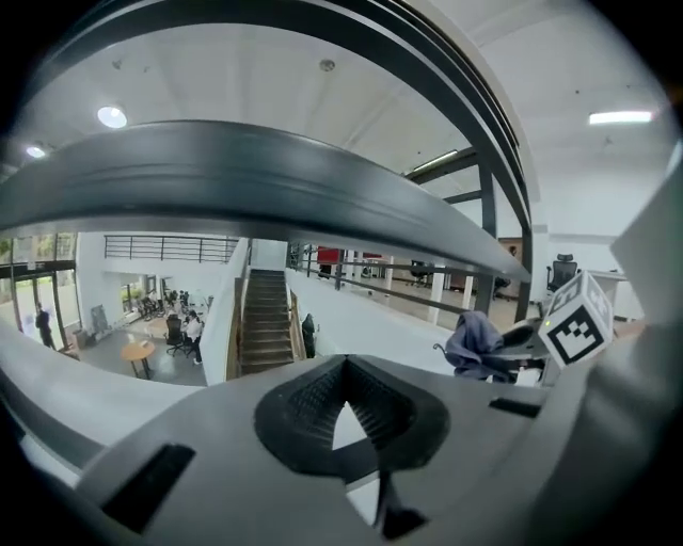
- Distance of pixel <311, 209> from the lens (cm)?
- 14.6 cm
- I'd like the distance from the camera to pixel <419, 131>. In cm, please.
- 263.3 cm
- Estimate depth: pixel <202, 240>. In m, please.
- 4.578 m
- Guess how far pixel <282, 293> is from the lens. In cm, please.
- 492.1 cm
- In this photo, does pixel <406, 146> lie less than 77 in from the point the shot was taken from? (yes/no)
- No
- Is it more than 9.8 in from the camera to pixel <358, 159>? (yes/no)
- No
